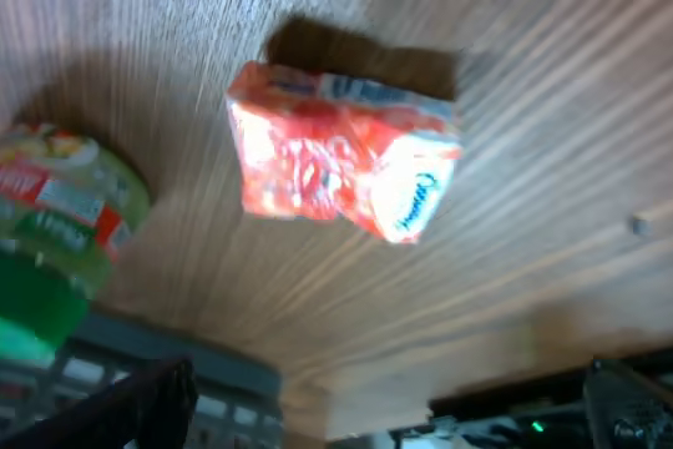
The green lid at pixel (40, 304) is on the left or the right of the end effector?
The answer is left.
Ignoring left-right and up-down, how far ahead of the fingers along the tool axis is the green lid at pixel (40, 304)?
Approx. 5 cm.
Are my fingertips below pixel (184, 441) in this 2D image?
No.
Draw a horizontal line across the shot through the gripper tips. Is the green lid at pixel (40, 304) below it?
No.
